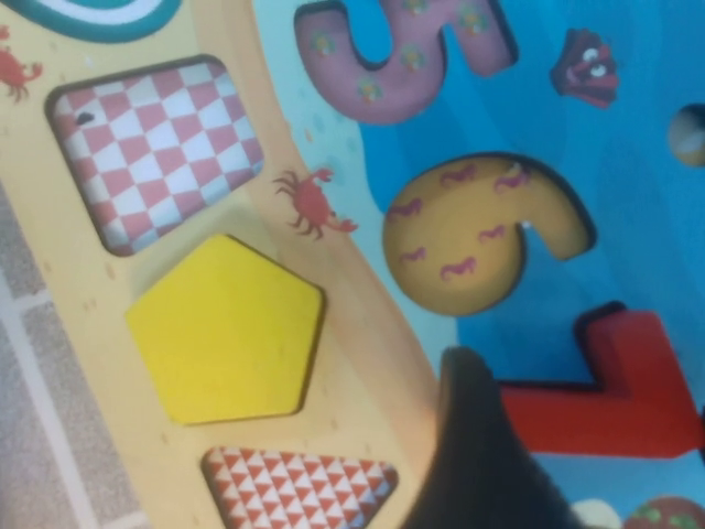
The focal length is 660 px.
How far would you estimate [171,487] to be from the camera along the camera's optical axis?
0.13m

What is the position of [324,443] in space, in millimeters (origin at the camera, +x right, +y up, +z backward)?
(-4, -33, -129)

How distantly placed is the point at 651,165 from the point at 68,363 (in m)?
0.12

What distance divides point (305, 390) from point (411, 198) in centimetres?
4.3

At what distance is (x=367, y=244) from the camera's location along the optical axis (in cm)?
12.9

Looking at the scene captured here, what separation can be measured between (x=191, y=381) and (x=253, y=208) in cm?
3.5

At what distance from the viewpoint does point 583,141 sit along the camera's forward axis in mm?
131

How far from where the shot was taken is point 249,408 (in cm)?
12.2

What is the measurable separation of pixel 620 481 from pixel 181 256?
95 mm

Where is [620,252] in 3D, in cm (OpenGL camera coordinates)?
(5.4, 0.4, -13.0)

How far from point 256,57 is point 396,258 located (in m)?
0.05

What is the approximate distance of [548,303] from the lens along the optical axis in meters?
0.13

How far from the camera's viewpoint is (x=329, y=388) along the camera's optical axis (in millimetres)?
128

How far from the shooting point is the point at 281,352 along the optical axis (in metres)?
0.12

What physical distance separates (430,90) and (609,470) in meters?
0.08

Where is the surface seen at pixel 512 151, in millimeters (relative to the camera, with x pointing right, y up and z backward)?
(33, 24, -130)

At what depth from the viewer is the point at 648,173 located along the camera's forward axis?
0.430 feet

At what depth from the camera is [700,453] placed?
5.08 inches
